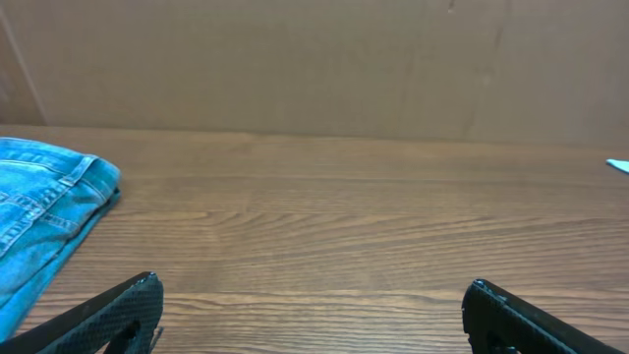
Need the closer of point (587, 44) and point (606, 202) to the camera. I'd say point (606, 202).
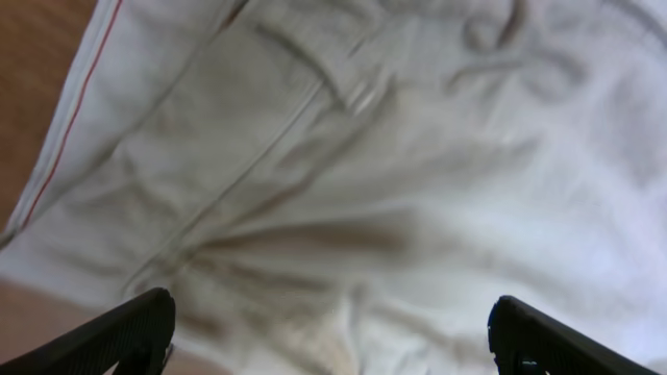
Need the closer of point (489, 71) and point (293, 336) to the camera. I'd say point (489, 71).
